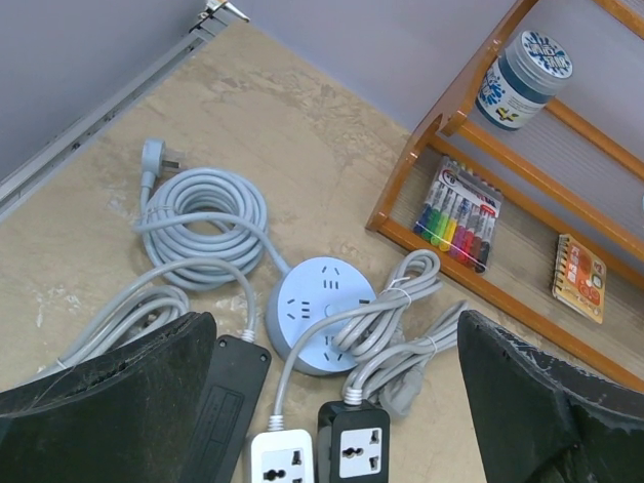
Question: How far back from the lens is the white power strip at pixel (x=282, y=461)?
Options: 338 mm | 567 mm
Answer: 338 mm

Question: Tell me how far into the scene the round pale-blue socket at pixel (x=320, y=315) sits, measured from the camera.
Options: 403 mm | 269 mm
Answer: 403 mm

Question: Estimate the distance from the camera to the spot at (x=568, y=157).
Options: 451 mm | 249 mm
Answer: 451 mm

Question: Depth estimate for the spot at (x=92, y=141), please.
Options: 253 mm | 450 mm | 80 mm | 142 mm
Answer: 450 mm

